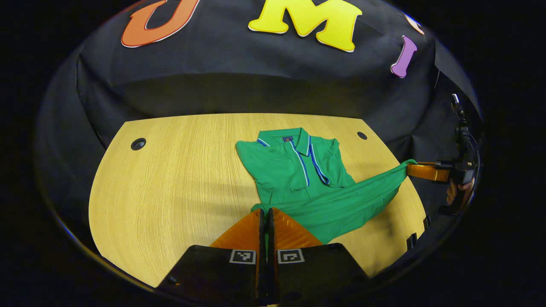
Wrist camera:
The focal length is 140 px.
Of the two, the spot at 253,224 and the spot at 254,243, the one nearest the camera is the spot at 254,243.
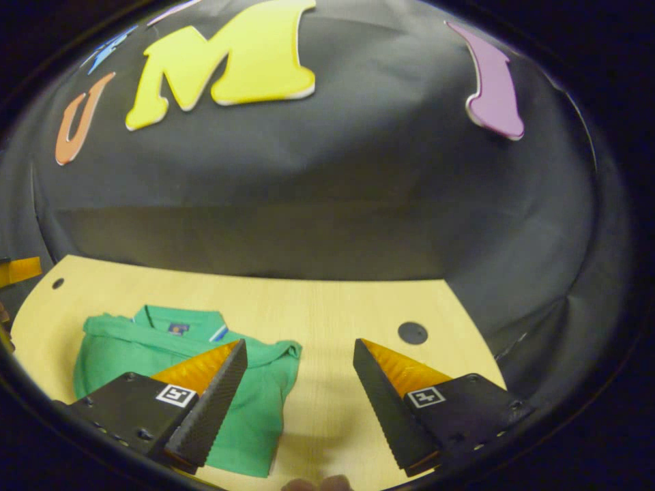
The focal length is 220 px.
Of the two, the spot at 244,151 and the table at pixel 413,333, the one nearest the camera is the spot at 244,151.
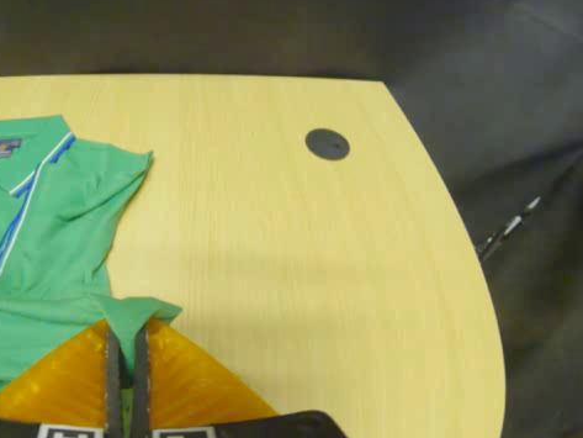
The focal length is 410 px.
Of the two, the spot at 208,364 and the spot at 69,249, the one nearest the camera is the spot at 208,364.
